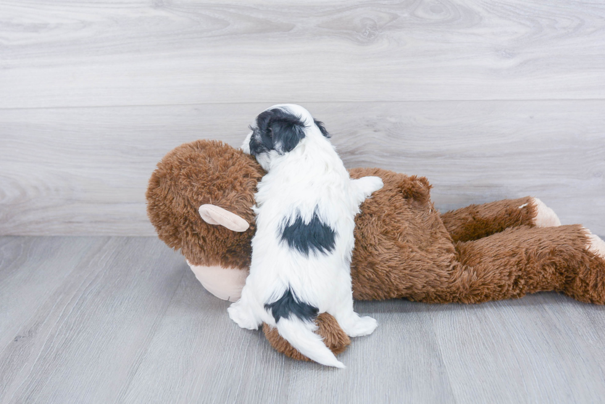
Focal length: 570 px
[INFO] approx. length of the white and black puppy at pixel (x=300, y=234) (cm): 28.0
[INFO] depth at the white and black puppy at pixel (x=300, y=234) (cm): 61.3
